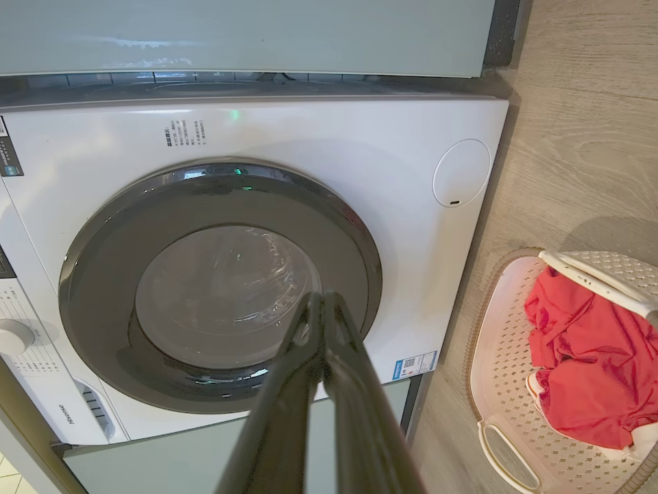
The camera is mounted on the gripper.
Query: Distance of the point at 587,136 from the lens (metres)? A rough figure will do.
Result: 0.45 metres
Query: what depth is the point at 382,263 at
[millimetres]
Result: 601 millimetres
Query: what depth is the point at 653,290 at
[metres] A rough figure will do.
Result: 0.31 metres
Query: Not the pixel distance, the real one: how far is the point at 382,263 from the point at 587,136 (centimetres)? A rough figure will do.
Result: 34 centimetres
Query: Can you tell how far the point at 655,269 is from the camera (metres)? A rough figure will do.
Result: 0.37 metres
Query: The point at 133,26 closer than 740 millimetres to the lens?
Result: yep
